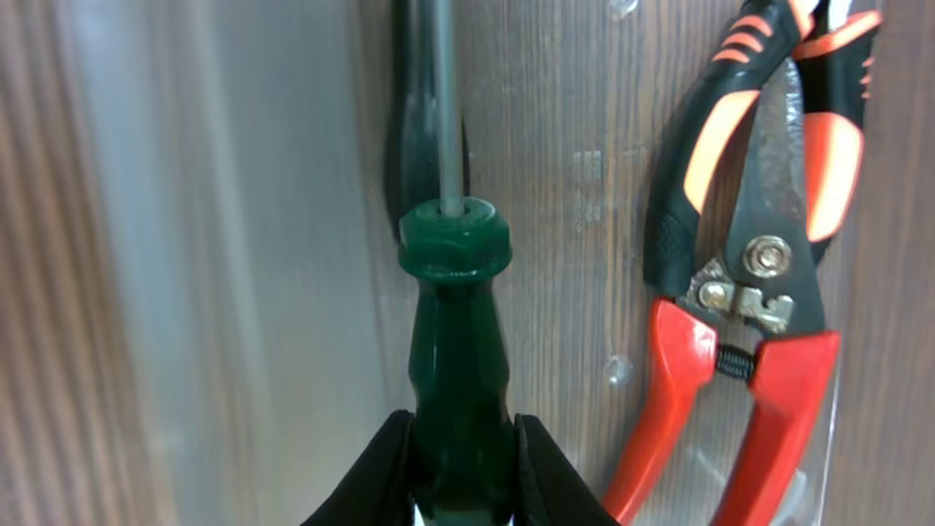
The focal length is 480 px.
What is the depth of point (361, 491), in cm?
6.2
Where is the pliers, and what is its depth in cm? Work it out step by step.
Position in the image: (791, 209)
Endpoints: (644, 250), (816, 276)
Span in the image = √((816 − 644)² + (276 − 250)²) = 174 px
Real span ≈ 4.8 cm
Distance from the camera = focal length × real span ÷ span in the image = 480 × 4.8 ÷ 174 = 13.2 cm
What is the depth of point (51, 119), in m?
0.132
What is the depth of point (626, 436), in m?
0.170
